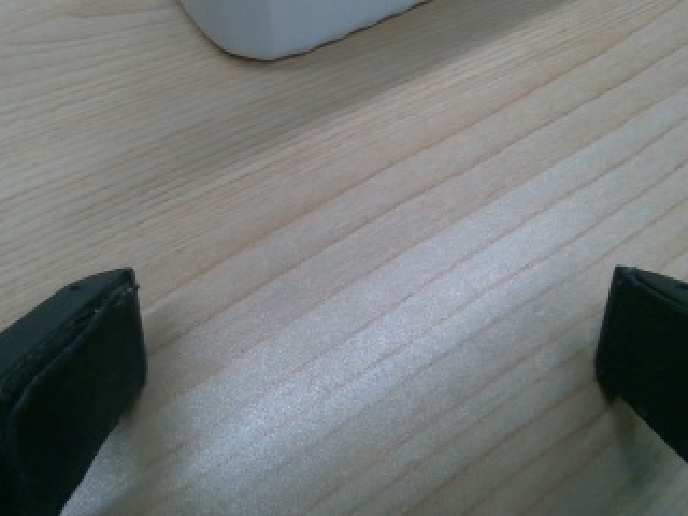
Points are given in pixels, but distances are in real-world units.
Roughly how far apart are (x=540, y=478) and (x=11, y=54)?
0.598 ft

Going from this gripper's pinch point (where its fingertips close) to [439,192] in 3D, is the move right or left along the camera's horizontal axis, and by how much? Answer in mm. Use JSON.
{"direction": "right", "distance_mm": 22}

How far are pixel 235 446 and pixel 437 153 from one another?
9.1cm

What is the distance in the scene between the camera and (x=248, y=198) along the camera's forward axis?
0.12 metres

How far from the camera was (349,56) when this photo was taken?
145 mm

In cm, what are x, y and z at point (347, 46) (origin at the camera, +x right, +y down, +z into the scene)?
(0.1, -6.7, 14.7)

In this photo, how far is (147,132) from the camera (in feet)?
0.42

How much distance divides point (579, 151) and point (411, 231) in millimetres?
56

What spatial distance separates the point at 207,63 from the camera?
0.14 m

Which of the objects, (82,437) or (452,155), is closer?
(82,437)

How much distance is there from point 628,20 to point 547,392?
0.422ft

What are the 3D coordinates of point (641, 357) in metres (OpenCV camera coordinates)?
(0.051, 0.017, 0.083)

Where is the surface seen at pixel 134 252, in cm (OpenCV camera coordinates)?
(-5.2, -0.1, 11.2)

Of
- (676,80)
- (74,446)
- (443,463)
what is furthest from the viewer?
(676,80)

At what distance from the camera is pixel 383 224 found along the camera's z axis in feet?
0.40

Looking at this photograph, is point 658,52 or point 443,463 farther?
point 658,52

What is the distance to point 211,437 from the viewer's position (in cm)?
9.6

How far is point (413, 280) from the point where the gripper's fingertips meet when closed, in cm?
1.3

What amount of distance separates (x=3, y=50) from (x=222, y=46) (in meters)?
0.07

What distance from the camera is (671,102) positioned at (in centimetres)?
14.5

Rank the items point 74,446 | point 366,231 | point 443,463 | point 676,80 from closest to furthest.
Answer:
point 74,446 < point 443,463 < point 366,231 < point 676,80

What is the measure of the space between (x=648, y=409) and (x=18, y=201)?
0.480ft

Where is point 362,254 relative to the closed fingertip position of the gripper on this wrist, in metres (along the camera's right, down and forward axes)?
(0.001, -0.008, 0.003)

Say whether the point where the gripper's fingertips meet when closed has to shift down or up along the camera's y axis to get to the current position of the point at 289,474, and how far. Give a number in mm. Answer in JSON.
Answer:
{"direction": "down", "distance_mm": 36}

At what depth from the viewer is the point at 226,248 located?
114mm

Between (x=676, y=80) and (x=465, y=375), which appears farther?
(x=676, y=80)

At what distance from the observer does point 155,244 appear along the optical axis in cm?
11.3
